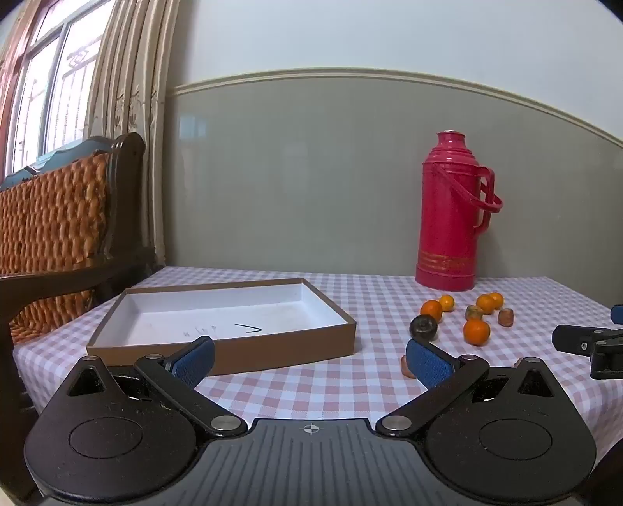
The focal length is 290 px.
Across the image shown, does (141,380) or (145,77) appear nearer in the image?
(141,380)

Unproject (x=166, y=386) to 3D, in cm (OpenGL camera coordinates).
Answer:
(-4.2, -3.4, -7.2)

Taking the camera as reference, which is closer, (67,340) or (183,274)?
(67,340)

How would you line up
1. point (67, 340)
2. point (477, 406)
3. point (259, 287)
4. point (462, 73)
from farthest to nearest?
point (462, 73)
point (259, 287)
point (67, 340)
point (477, 406)

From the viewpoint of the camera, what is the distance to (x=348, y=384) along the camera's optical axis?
29.9 cm

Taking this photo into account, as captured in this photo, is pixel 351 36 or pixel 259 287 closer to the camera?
pixel 259 287

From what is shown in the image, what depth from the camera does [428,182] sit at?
0.606 metres

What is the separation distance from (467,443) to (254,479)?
0.045 metres

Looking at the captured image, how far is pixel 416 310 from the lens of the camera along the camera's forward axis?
508 mm

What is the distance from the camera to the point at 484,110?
2.079ft

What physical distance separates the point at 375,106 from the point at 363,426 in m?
0.787

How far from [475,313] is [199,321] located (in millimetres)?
459

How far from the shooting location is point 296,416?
24.9 cm

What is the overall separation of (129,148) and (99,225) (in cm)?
22.6

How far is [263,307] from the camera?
19.98 inches

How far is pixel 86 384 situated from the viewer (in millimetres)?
68

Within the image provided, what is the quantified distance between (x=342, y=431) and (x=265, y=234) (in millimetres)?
747

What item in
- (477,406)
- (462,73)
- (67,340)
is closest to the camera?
(477,406)

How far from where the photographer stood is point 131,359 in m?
0.261

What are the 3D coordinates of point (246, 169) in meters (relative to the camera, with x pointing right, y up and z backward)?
(-0.176, 0.269, -0.748)

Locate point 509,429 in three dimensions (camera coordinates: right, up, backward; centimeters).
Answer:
(4.6, -3.8, -4.8)

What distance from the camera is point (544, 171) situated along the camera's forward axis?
2.115 feet

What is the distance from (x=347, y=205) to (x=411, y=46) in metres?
0.532
